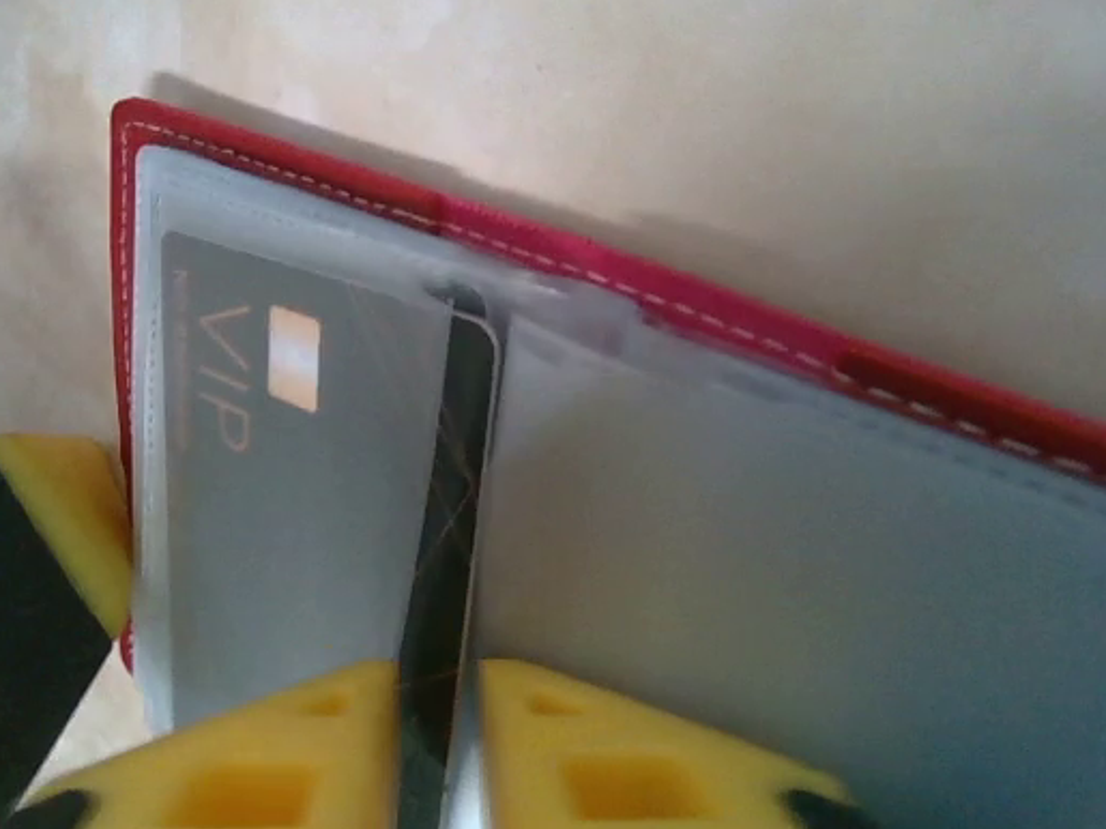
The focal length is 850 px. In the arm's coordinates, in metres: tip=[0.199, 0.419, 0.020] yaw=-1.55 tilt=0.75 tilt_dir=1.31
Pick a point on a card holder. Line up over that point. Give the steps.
Card holder: at (716, 314)
Where the gripper would land: (475, 678)
Offset right in the picture ≈ 0.024 m
Offset up in the picture ≈ 0.046 m
Picture right, in the arm's axes = (cos(yaw), sin(yaw)) = (cos(-1.55), sin(-1.55)) = (0.021, -1.000)
Picture up, in the arm's axes = (-sin(yaw), cos(yaw)) = (1.000, 0.021)
Move = offset right · picture right + offset up · picture up = 0.024 · (0.021, -1.000) + 0.046 · (1.000, 0.021) = (0.047, -0.023) m
New position = tip + move = (0.199, 0.419) + (0.047, -0.023) = (0.246, 0.396) m
Length of the move = √(0.047² + (-0.023)²) = 0.052 m
Already lined up (within 0.02 m)? 0.052 ≥ 0.02, so no
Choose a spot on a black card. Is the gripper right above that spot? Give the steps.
Black card: at (454, 482)
Where the gripper would land: (475, 678)
Offset right in the picture ≈ -0.004 m
Offset up in the picture ≈ 0.023 m
Picture right, in the arm's axes = (cos(yaw), sin(yaw)) = (cos(-1.55), sin(-1.55)) = (0.021, -1.000)
Picture up, in the arm's axes = (-sin(yaw), cos(yaw)) = (1.000, 0.021)
Move = offset right · picture right + offset up · picture up = -0.004 · (0.021, -1.000) + 0.023 · (1.000, 0.021) = (0.023, 0.004) m
New position = tip + move = (0.199, 0.419) + (0.023, 0.004) = (0.222, 0.423) m
Length of the move = √(0.023² + 0.004²) = 0.023 m
Lined up (within 0.02 m)? 0.023 ≥ 0.02, so no
